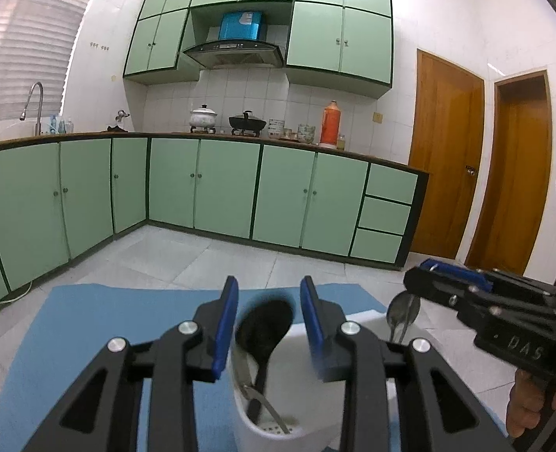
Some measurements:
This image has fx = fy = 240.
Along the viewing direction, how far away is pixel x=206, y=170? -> 65.9 in
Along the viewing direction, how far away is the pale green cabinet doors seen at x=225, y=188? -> 66.7 in
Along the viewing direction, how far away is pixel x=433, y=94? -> 66.9 in
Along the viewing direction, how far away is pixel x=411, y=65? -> 64.7 in
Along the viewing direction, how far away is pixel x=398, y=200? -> 60.1 in
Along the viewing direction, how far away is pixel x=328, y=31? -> 51.7 in
